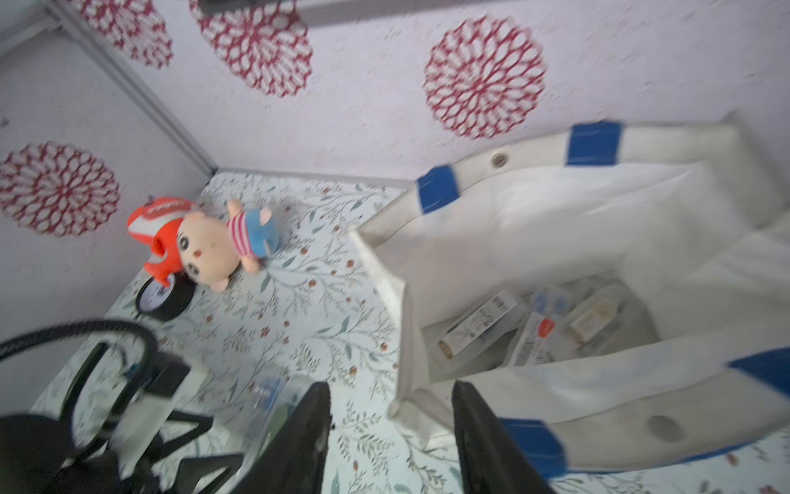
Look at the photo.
Prompt: Which way should I jog the tool to line it up with the canvas bag at (556, 223), left or right? Answer in a sentence.
Response: The answer is right.

Prompt: Is the canvas bag at (556, 223) beyond where the jaws end up after a 300 mm advance along their pointing direction? Yes or no?
Response: no

